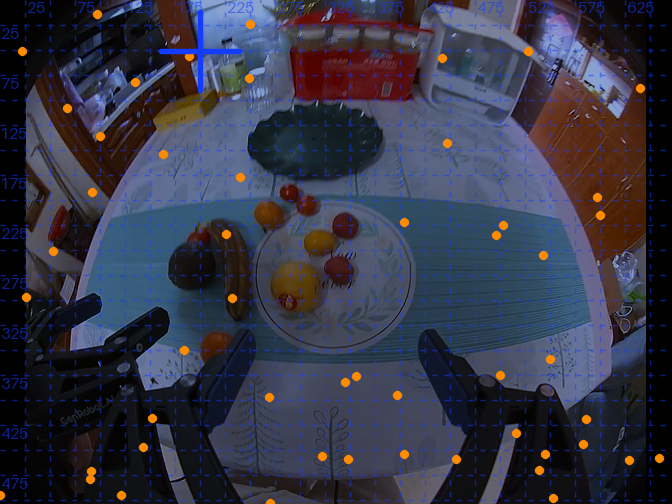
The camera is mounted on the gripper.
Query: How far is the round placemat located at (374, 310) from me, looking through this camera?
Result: 27.0 centimetres
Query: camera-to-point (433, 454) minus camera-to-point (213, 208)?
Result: -13.9 centimetres
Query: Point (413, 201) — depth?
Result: 33.7 centimetres
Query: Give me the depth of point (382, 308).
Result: 27.1 centimetres
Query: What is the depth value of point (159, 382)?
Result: 22.1 centimetres
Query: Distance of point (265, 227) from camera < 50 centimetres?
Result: yes
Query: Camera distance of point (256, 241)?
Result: 30.7 centimetres
